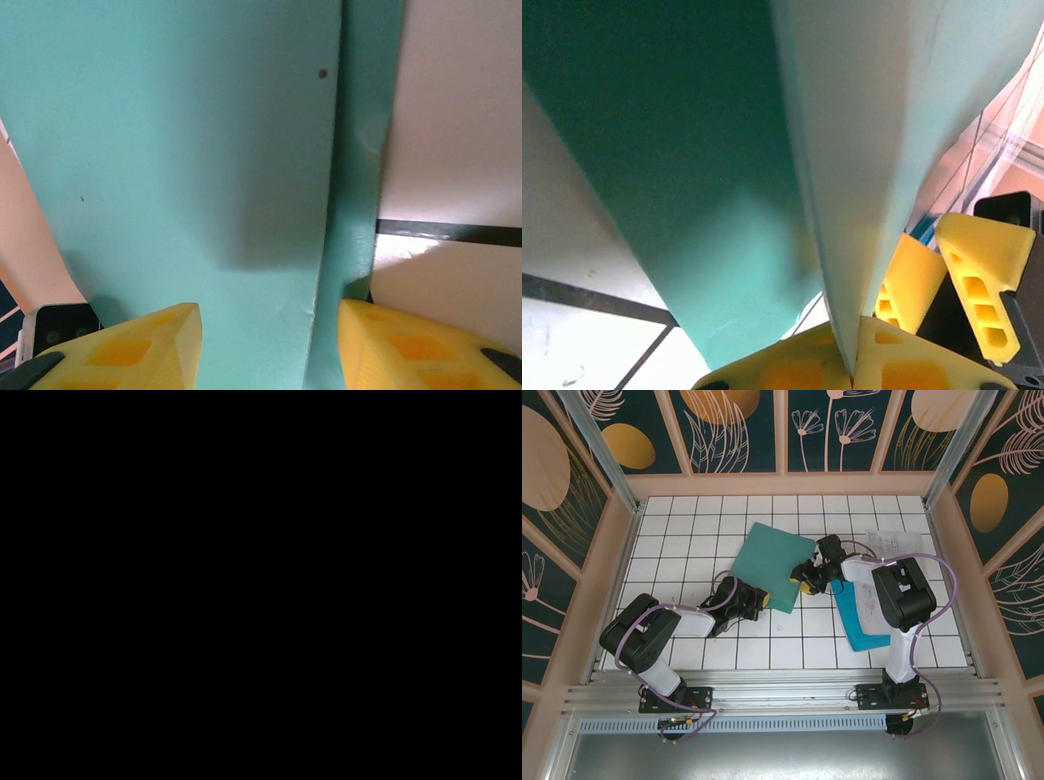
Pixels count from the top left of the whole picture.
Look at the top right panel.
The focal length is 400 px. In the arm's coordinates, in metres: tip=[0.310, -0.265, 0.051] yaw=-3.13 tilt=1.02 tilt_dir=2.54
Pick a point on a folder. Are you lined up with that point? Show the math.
Folder: pixel (651, 130)
Where the gripper would land if lowered vertically: (735, 252)
Error right in the image ≈ -0.002 m
Error up in the image ≈ 0.047 m
Image right, in the arm's axes = (cos(yaw), sin(yaw)) = (cos(-3.13), sin(-3.13)) = (-1.000, -0.012)
Image up, in the arm's axes = (-sin(yaw), cos(yaw)) = (0.012, -1.000)
Move = error right × image right + error up × image up = -0.002 × (-1.000, -0.012) + 0.047 × (0.012, -1.000) = (0.003, -0.047) m
Goal = tip + move = (0.310, -0.265) + (0.003, -0.047) = (0.313, -0.312) m
Distance to move = √(0.003² + (-0.047)²) = 0.047 m
Lined up (within 0.02 m)? 0.047 ≥ 0.02, so no
